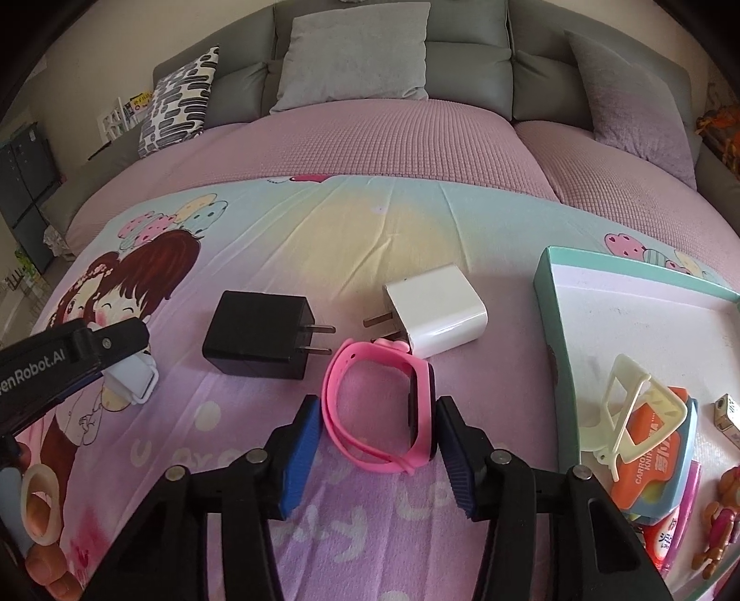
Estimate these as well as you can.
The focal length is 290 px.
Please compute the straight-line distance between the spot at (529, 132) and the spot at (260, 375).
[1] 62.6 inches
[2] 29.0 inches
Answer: [2]
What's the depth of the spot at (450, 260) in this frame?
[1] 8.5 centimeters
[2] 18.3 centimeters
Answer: [2]
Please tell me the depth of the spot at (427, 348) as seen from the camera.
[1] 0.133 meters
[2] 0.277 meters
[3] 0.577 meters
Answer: [1]
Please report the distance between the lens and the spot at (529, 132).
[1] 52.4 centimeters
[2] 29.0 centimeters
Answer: [1]
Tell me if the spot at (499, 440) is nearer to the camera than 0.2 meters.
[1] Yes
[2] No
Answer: [1]
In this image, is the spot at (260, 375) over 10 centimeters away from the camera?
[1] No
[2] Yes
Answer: [2]
